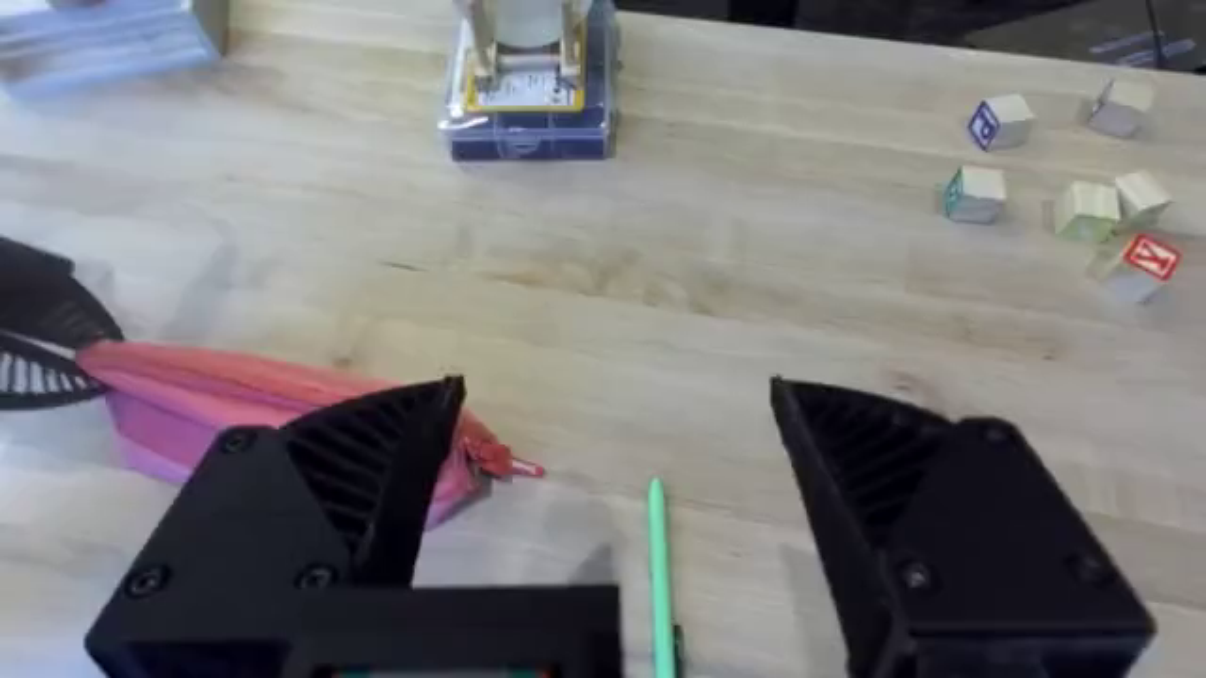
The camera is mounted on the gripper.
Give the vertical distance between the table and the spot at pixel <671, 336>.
0.0 cm.
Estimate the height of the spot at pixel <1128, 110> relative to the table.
2.4 cm.
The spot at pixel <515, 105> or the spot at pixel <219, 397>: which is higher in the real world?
The spot at pixel <219, 397>.
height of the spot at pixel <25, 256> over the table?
12.7 cm.
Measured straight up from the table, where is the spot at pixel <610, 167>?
0.0 cm.
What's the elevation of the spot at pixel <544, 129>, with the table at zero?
3.2 cm.
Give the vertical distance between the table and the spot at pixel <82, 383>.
7.7 cm.
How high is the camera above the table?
42.1 cm.
